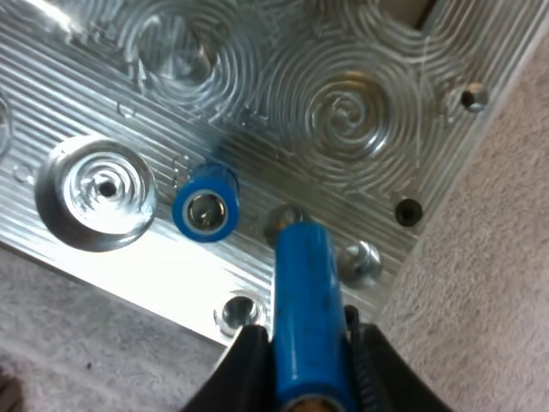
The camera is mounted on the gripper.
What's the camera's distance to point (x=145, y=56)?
About 17.5 centimetres.
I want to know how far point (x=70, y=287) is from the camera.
About 23.7 centimetres.
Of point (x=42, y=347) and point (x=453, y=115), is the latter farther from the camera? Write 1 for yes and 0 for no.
0
